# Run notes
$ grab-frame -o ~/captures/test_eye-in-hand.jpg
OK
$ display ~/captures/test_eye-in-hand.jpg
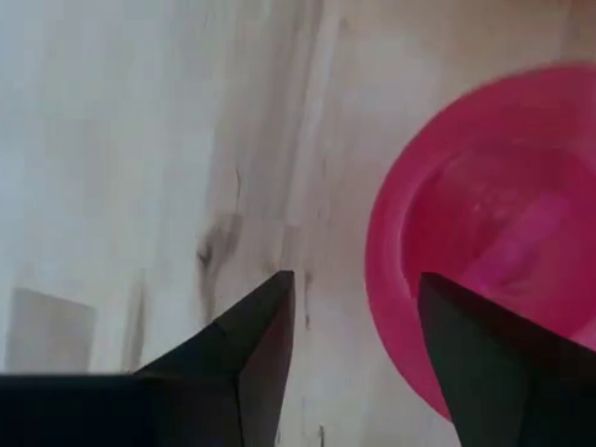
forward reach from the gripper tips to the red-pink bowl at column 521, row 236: 4.5 centimetres
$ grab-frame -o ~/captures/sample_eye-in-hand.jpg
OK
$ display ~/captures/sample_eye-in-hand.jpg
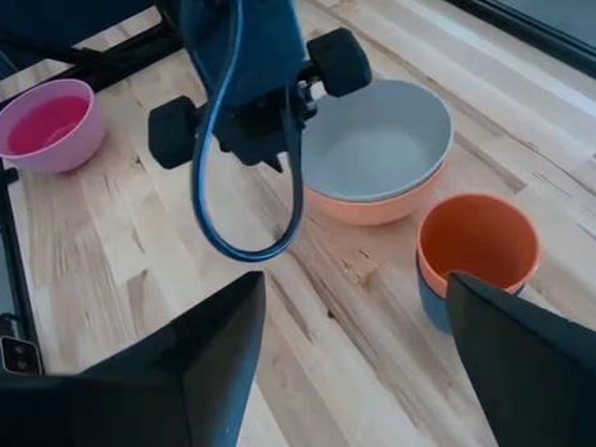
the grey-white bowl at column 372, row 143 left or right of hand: right
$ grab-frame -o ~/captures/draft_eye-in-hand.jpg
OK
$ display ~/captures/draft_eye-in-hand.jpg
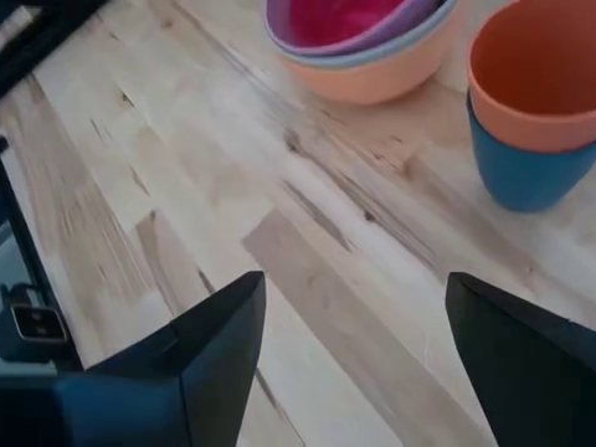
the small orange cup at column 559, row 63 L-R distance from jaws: right by 12.5 centimetres
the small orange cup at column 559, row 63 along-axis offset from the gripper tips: 15.0 centimetres
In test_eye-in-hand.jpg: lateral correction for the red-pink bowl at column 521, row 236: right
